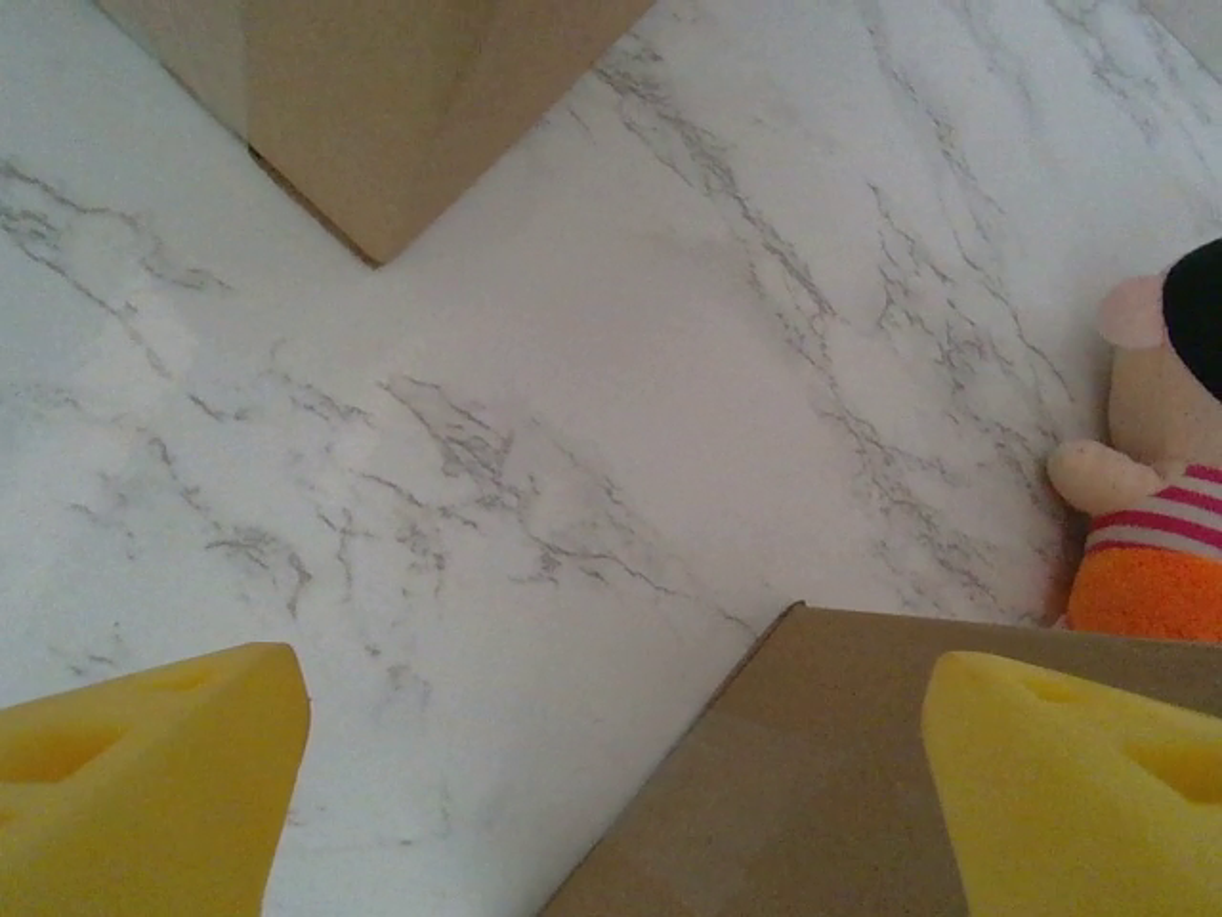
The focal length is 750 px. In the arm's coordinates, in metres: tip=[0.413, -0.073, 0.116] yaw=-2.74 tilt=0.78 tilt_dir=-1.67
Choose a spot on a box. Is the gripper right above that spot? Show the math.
Box: pixel (795, 801)
Where the gripper would land: (441, 625)
Gap right in the image ≈ 0.065 m
Gap up in the image ≈ -0.034 m
Image right, in the arm's axes = (cos(yaw), sin(yaw)) = (cos(-2.74), sin(-2.74)) = (-0.920, -0.391)
Image up, in the arm's axes = (-sin(yaw), cos(yaw)) = (0.391, -0.920)
Move = gap right * image right + gap up * image up = 0.065 * (-0.920, -0.391) + (-0.034) * (0.391, -0.920) = (-0.073, 0.006) m
Target = tip + move = (0.413, -0.073) + (-0.073, 0.006) = (0.340, -0.067) m
Length of the move = sqrt((-0.073)^2 + 0.006^2) = 0.073 m
Lined up (within 0.02 m)? 0.073 >= 0.02, so no
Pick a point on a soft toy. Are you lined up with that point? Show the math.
Soft toy: pixel (1148, 488)
Where the gripper would land: (441, 625)
Gap right in the image ≈ 0.229 m
Gap up in the image ≈ 0.043 m
Image right, in the arm's axes = (cos(yaw), sin(yaw)) = (cos(-2.74), sin(-2.74)) = (-0.920, -0.391)
Image up, in the arm's axes = (-sin(yaw), cos(yaw)) = (0.391, -0.920)
Move = gap right * image right + gap up * image up = 0.229 * (-0.920, -0.391) + 0.043 * (0.391, -0.920) = (-0.194, -0.129) m
Target = tip + move = (0.413, -0.073) + (-0.194, -0.129) = (0.219, -0.202) m
Length of the move = sqrt((-0.194)^2 + (-0.129)^2) = 0.233 m
Lined up (within 0.02 m)? 0.233 >= 0.02, so no
